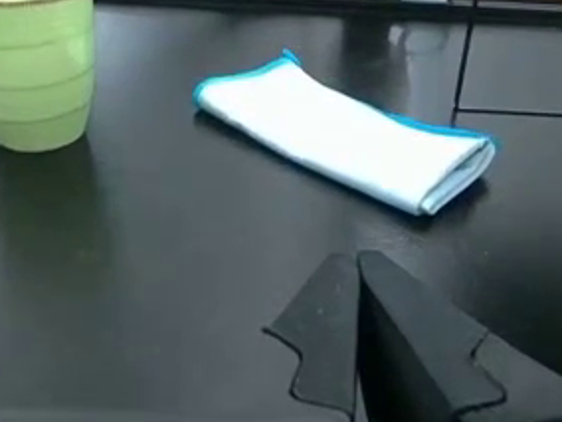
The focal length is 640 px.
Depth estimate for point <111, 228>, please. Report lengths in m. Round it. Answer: 0.37 metres.
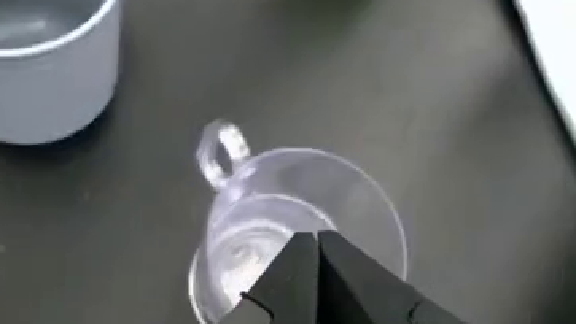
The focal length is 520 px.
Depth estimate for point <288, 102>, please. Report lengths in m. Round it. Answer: 0.32 metres.
